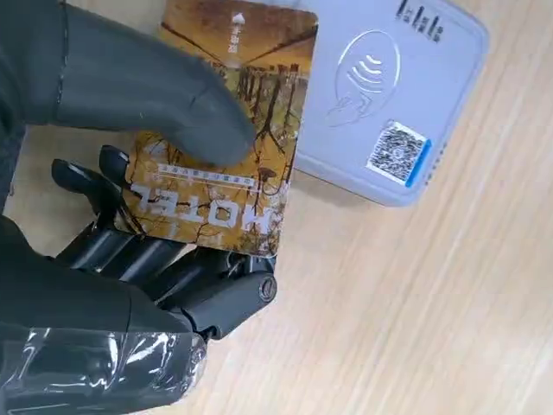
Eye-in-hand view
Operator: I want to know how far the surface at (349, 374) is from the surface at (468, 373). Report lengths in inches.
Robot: roughly 4.0 in
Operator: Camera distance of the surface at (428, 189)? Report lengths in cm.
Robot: About 23.2 cm.
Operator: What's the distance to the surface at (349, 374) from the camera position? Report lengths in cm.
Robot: Somewhere near 23.9 cm.
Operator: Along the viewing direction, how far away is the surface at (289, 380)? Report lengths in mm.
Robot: 223 mm, roughly.
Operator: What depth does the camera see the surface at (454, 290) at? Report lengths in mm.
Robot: About 257 mm from the camera.
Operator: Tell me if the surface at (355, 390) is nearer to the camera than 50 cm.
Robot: Yes
